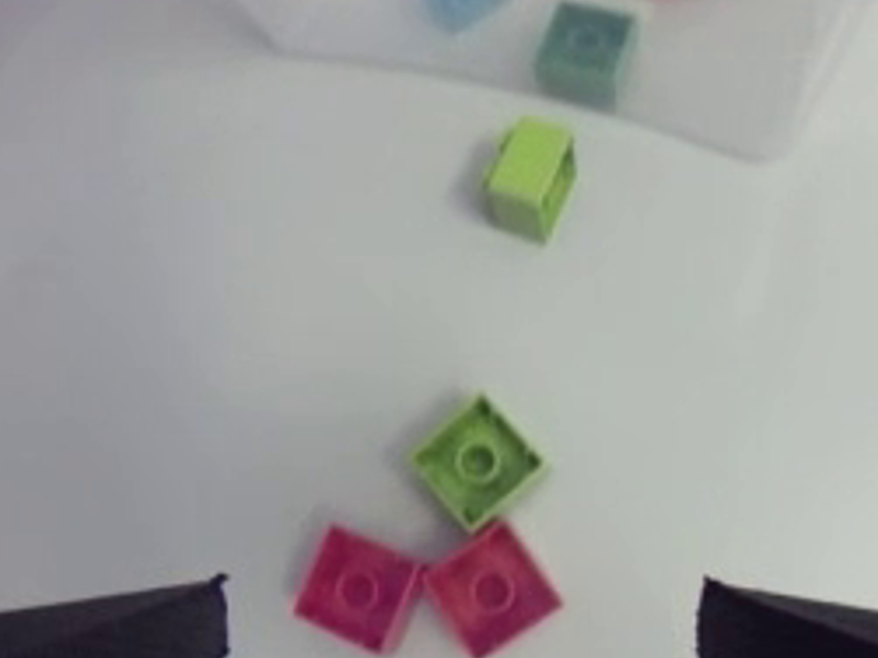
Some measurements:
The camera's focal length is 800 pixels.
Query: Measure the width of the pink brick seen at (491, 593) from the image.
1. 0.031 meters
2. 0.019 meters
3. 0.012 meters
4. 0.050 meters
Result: 1
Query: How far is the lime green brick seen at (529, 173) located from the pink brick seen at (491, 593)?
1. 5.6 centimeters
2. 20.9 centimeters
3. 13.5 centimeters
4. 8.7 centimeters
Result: 3
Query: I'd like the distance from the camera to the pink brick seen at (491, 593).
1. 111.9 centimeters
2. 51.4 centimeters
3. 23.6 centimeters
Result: 3
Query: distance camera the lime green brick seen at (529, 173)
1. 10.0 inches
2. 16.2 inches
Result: 1
